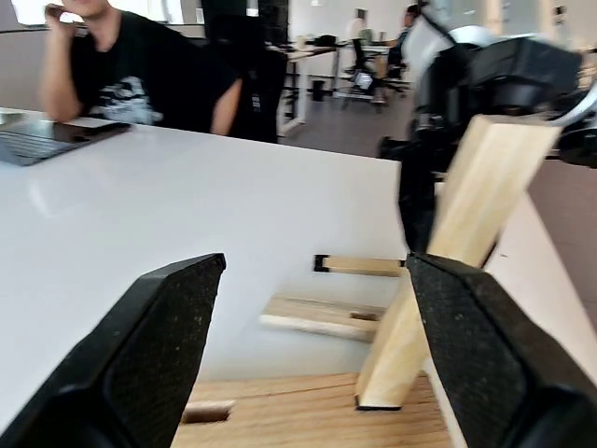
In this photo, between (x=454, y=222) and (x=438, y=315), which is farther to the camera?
(x=454, y=222)

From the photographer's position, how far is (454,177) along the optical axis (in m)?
0.16

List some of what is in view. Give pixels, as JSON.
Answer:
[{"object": "held leg", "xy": [462, 233]}]

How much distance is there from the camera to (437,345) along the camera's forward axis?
0.257 feet

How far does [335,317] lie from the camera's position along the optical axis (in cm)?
28.6

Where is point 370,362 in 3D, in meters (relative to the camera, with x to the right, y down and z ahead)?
(0.049, 0.091, 0.214)

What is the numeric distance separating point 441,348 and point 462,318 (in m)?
0.01

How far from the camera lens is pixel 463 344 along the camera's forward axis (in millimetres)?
67

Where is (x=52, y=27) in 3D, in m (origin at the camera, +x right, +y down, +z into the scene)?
(-0.666, -0.564, 0.723)

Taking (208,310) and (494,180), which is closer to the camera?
(208,310)

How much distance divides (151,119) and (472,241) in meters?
0.94

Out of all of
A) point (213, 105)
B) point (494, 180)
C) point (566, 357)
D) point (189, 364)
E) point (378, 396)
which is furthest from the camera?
point (213, 105)

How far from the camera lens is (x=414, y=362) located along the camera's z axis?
0.20 metres

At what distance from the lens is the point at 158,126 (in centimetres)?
83.4

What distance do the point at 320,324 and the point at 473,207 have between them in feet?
0.58

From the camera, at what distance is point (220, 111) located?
872 millimetres

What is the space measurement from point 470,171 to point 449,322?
0.345ft

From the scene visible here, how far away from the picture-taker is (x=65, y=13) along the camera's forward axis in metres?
0.72
